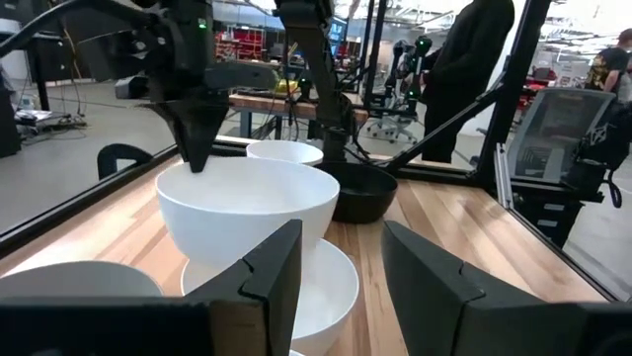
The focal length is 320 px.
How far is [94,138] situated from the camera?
11.466ft

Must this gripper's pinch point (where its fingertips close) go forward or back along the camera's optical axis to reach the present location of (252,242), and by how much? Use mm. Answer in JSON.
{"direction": "forward", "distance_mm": 102}

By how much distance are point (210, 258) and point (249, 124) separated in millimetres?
1658

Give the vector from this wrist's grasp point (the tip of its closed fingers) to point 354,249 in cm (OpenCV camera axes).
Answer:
(4.1, 7.9, 34.9)

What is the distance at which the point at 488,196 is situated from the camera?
0.723 m

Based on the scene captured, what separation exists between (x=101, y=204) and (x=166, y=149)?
0.866ft

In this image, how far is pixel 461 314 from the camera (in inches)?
2.39

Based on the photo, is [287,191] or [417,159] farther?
[417,159]

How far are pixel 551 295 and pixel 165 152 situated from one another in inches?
29.13

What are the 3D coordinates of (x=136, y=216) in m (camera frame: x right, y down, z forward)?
(-0.270, 0.052, 0.473)

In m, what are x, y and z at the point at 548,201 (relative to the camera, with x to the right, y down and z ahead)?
(0.564, 0.050, 0.776)

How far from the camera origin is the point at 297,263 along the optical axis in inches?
3.61

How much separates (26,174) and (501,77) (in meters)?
3.277

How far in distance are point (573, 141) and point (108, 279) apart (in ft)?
3.662

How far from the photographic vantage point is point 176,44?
0.252 m

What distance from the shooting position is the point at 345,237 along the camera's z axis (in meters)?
0.486

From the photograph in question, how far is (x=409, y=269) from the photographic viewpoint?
0.083 m

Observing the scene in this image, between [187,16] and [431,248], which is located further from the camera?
[187,16]

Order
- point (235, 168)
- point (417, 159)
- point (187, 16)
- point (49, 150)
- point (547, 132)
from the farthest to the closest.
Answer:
1. point (49, 150)
2. point (547, 132)
3. point (417, 159)
4. point (235, 168)
5. point (187, 16)

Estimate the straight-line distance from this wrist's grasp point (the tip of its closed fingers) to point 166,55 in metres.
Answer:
0.230

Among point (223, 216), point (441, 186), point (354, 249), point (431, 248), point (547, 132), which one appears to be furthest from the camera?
point (547, 132)

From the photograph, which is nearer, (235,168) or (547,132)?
(235,168)

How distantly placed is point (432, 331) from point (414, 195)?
631mm

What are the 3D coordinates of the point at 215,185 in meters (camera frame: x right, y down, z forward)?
(-0.098, 0.004, 0.305)

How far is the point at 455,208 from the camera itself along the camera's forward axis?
640mm

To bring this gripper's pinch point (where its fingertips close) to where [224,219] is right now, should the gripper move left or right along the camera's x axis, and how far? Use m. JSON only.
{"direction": "left", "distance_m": 0.070}

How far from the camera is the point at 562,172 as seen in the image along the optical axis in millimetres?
896
